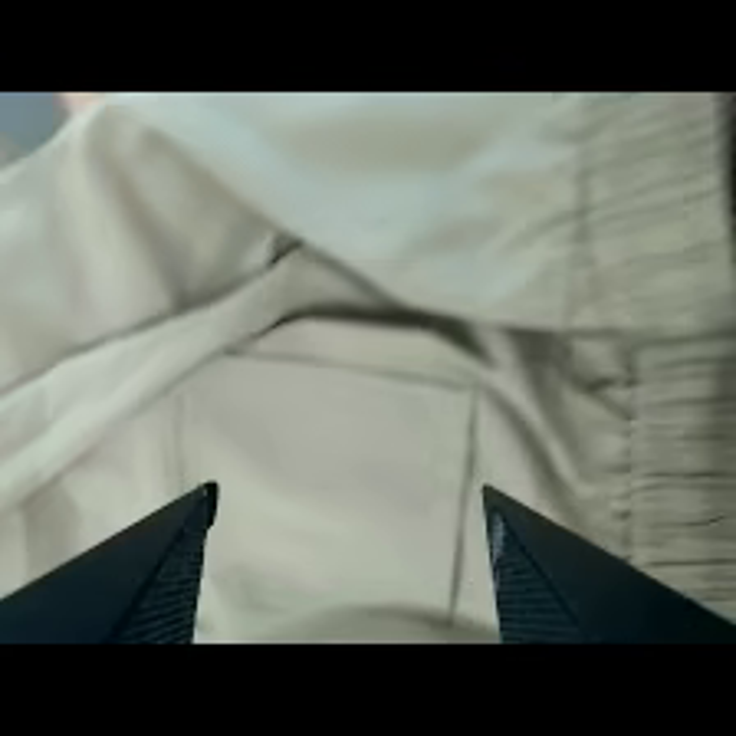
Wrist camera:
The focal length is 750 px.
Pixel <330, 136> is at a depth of 38.0 cm.
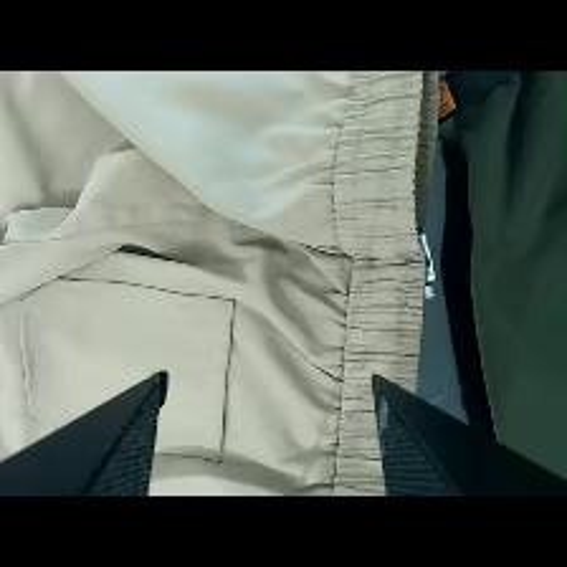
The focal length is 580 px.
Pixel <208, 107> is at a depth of 40.2 cm.
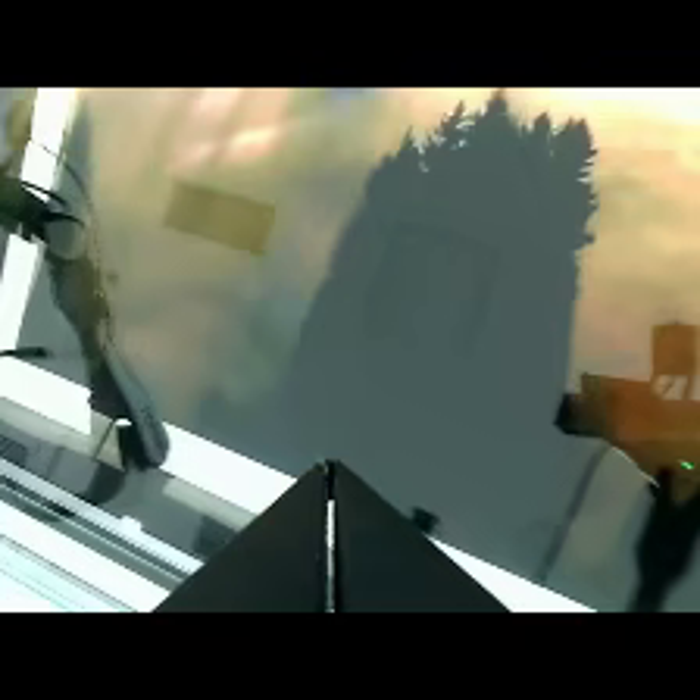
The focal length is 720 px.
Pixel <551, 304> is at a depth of 37.2 cm.
